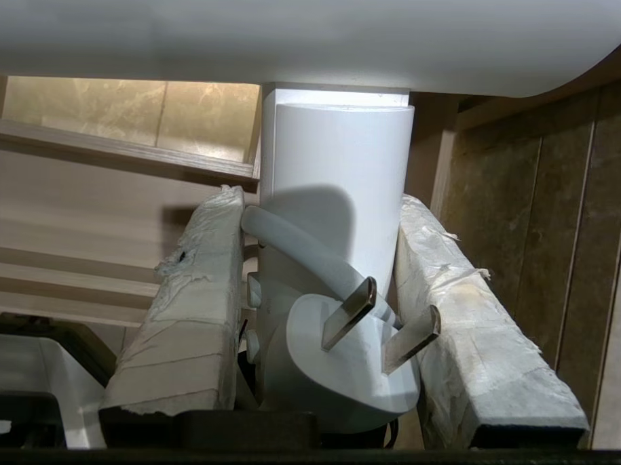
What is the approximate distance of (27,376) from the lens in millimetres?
633

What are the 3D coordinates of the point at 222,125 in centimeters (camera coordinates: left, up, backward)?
(14.0, 16.9, -67.6)

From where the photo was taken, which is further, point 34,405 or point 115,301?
point 34,405

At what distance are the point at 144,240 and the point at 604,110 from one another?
0.632 metres

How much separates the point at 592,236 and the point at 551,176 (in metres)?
0.106

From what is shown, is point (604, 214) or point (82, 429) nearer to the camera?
point (604, 214)

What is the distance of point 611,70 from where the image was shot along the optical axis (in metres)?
0.492

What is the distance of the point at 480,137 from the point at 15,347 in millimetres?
811

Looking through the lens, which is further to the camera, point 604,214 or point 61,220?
point 61,220

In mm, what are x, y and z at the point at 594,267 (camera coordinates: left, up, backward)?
(-321, -40, -517)

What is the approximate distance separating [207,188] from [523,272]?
474mm

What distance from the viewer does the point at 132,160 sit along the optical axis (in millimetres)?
592

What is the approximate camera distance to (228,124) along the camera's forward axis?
67.6cm

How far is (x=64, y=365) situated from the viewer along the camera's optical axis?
0.647 m

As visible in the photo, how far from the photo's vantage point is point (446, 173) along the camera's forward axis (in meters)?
0.648

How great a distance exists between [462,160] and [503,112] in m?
0.134

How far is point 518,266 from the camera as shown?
0.630m

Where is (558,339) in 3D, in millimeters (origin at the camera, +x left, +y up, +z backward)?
(-298, -129, -548)

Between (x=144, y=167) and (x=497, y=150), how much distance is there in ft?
1.805

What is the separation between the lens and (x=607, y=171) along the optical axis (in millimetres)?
519

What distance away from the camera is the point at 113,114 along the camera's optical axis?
0.649 meters
